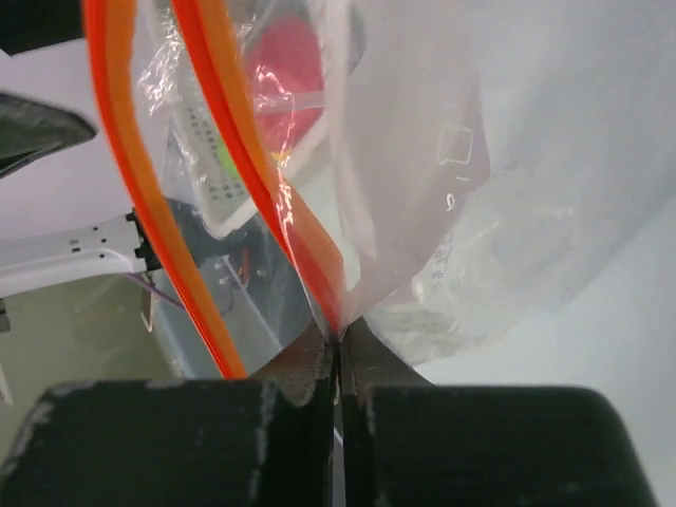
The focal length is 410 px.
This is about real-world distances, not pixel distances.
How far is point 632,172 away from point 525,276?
0.10 metres

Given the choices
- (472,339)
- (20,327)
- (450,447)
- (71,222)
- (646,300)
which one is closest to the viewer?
(450,447)

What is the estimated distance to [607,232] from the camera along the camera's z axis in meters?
0.28

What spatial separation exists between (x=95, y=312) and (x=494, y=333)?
4.256 ft

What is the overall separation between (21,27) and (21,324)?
120.4cm

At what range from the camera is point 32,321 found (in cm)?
115.5

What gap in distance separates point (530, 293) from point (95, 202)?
2.583 ft

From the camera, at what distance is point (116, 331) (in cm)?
135.8

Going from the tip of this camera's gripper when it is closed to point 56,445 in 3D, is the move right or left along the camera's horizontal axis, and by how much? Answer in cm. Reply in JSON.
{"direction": "left", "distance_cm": 2.1}

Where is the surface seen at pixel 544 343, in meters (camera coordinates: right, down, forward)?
(0.151, 0.070, 0.310)

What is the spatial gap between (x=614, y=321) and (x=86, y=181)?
0.83m

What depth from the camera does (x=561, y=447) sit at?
32mm

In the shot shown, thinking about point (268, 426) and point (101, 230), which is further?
point (101, 230)

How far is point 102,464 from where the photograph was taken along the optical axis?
0.105 ft

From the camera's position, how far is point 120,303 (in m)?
1.33

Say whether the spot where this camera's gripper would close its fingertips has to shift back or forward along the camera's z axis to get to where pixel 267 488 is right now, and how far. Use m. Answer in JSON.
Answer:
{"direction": "back", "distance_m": 0.111}

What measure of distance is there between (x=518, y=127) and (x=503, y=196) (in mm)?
51

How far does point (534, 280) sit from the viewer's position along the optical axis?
315 mm

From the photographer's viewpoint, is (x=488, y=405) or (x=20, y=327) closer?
(x=488, y=405)

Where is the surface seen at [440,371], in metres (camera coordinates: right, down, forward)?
(0.092, 0.112, 0.388)

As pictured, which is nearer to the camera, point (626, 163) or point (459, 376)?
point (626, 163)

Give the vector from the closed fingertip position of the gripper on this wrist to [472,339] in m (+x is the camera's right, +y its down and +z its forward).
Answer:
(0.114, 0.060, 0.212)

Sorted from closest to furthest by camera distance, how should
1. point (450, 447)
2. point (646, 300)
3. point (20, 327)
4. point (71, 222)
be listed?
point (450, 447)
point (646, 300)
point (71, 222)
point (20, 327)

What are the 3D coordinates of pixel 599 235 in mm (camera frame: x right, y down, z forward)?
(173, -10, 279)

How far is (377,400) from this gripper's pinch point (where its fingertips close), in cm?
11.3

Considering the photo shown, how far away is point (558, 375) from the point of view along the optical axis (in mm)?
303

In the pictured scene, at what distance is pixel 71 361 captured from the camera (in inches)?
50.47
